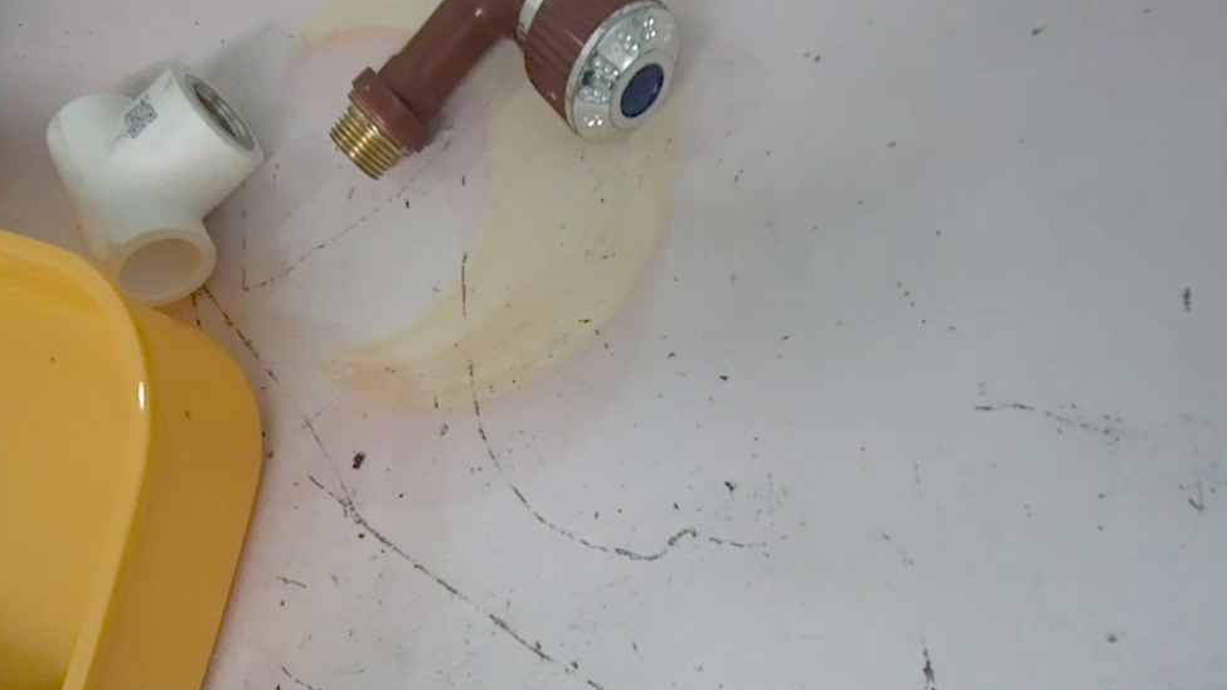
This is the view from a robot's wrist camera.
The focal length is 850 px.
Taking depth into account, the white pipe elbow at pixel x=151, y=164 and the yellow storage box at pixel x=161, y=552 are 113 mm apart.
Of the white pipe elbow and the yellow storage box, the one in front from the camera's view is the yellow storage box.
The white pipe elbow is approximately 59 mm in width.
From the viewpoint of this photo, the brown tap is 239 mm away.
